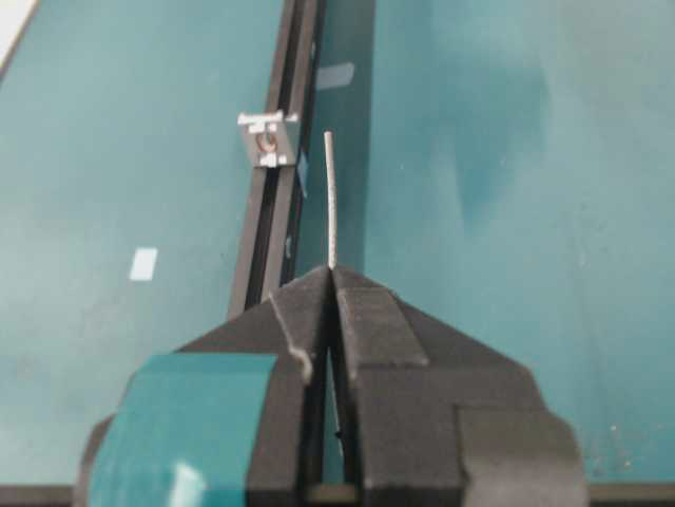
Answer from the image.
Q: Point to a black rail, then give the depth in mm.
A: x=275, y=222, 284 mm
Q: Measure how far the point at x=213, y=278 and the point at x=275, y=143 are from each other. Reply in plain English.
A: Around 71 mm.
